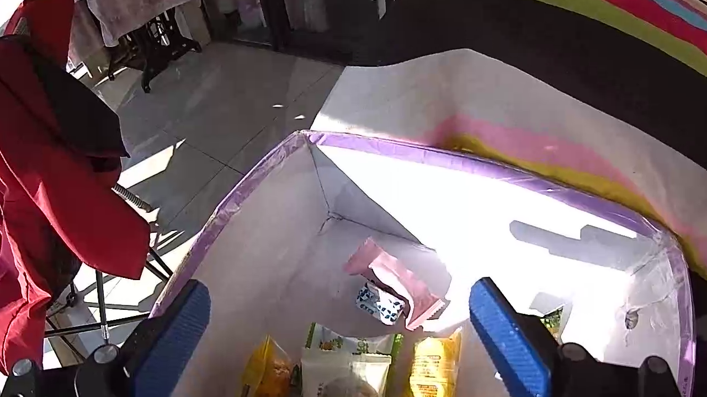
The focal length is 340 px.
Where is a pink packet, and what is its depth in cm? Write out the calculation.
Location: (370, 262)
Edge pixels: (356, 250), (429, 317)
Span in pixels = sqrt((429 - 356)**2 + (317 - 250)**2) = 99 px
True span ~ 8.3 cm
Distance = focal length * true span / span in pixels = 340 * 8.3 / 99 = 28.5 cm
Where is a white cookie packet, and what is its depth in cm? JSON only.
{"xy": [343, 386], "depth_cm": 20.1}
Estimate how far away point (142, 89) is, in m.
1.471
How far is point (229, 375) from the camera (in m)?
0.233
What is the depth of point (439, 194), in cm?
24.4
